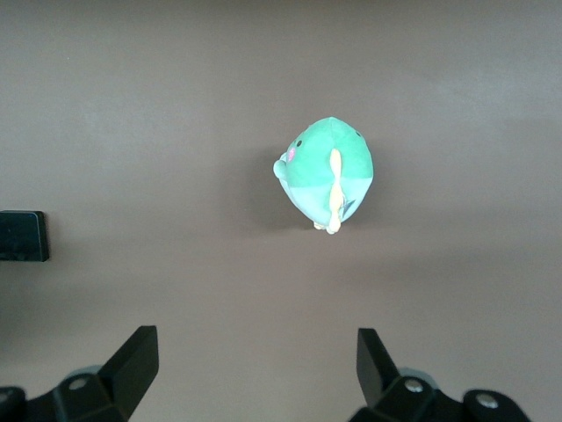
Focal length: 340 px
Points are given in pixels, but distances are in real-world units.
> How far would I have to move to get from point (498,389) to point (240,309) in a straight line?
Approximately 470 millimeters.
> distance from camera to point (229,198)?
Approximately 550 millimeters.
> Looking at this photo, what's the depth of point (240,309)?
Approximately 576 millimeters.
